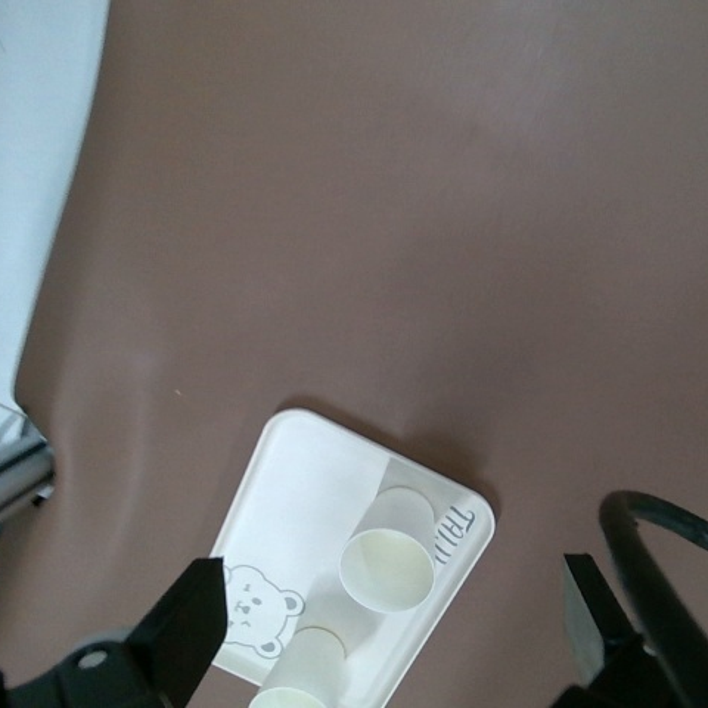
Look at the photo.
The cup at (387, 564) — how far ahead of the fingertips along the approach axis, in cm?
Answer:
28.6 cm
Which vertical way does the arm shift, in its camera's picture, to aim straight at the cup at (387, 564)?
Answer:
Down
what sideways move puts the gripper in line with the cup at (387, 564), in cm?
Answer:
Left 2.2 cm
